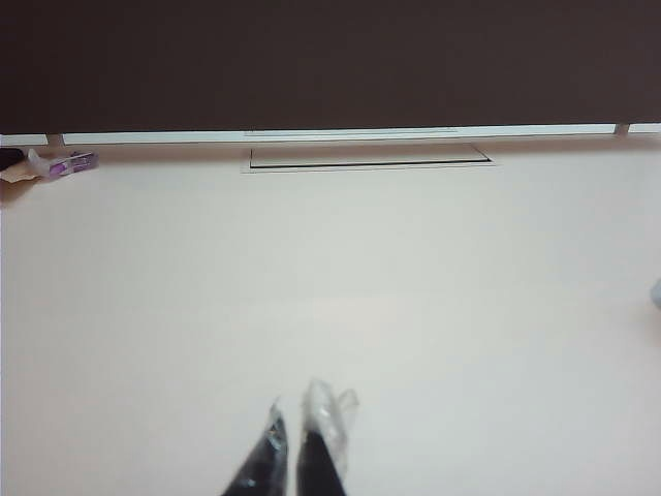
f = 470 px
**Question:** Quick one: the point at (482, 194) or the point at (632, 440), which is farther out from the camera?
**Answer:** The point at (482, 194).

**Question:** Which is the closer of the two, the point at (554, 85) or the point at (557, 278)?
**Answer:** The point at (557, 278).

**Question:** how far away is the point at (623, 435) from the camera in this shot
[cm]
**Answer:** 28.4 cm.

